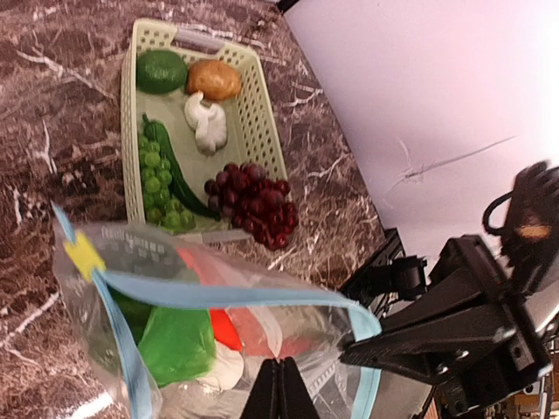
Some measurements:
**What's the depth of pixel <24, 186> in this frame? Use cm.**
about 25.6 cm

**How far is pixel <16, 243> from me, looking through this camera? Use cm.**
about 23.8 cm

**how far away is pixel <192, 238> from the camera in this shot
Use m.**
about 0.296 m

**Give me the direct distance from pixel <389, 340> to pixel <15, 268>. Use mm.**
about 343 mm

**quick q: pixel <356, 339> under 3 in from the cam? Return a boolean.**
false

